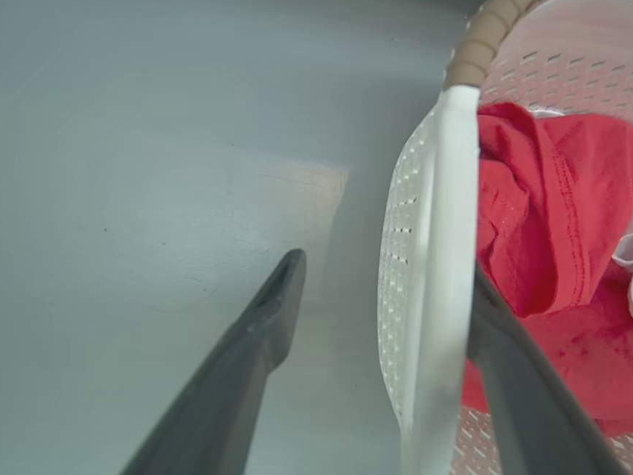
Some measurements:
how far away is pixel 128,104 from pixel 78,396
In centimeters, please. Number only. 15.4
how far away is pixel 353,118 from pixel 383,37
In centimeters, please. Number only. 5.3
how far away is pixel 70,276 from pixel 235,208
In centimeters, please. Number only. 8.9
